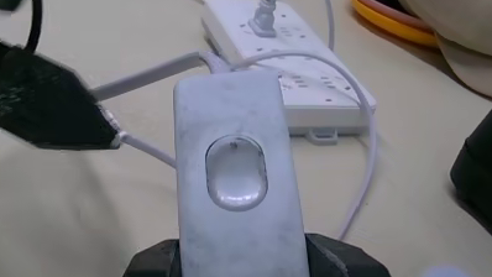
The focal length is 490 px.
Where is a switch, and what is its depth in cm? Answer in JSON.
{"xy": [239, 204], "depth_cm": 9.4}
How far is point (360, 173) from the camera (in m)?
0.329
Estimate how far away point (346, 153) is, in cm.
34.4
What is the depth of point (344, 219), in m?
0.291
